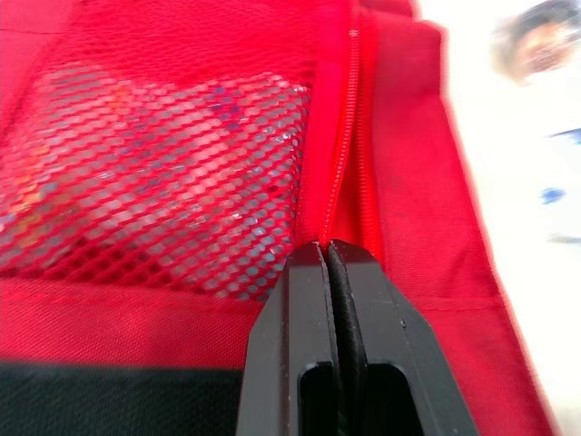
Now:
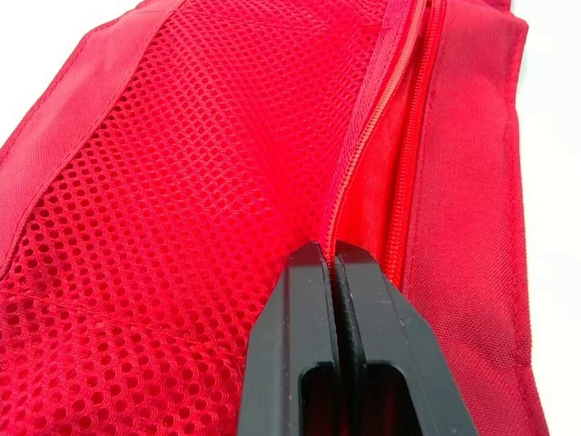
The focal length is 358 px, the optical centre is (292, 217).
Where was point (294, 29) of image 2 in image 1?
out of view
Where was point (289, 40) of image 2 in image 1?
out of view
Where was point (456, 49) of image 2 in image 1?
out of view
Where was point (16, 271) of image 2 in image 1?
out of view
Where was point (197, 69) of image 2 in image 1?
out of view
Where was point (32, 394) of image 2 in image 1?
out of view
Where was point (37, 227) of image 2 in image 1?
out of view
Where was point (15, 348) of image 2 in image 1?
out of view
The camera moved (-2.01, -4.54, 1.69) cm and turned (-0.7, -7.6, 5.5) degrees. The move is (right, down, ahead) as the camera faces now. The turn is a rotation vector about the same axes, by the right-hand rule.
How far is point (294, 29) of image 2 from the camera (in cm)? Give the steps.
Match in image 1: out of view, so can't triangulate
Depth by eye ≈ 14.9 cm
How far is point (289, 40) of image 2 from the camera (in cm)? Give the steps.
Match in image 1: out of view, so can't triangulate
Depth by eye ≈ 14.6 cm
